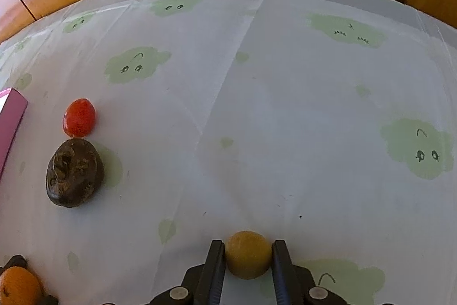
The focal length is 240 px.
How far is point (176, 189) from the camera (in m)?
0.135
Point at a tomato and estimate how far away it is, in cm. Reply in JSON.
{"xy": [79, 118], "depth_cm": 14.0}
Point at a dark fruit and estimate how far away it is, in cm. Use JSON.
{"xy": [73, 173], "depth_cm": 12.1}
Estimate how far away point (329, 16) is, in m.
0.174
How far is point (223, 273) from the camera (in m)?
0.110
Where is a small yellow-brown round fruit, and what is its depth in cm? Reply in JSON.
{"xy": [248, 255], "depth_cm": 10.8}
